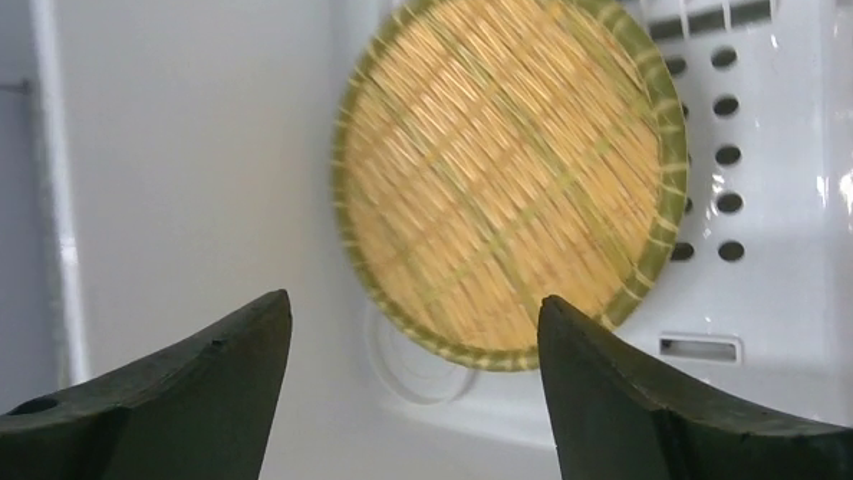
- how far is the woven tan plate at x=510, y=154 away from the gripper tips
Give it in metres.
- Roughly 0.127 meters.
